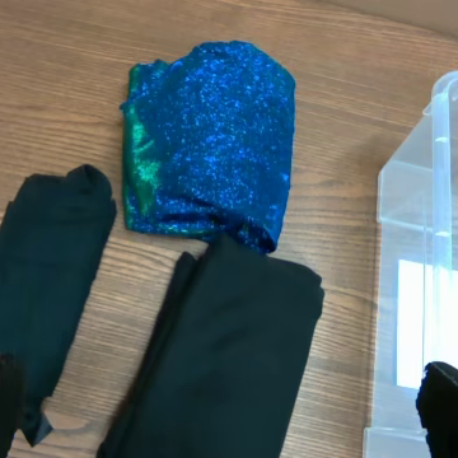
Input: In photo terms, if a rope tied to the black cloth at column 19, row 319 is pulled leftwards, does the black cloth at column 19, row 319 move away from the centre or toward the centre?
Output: away from the centre
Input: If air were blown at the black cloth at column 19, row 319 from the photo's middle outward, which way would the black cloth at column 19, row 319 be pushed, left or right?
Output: left
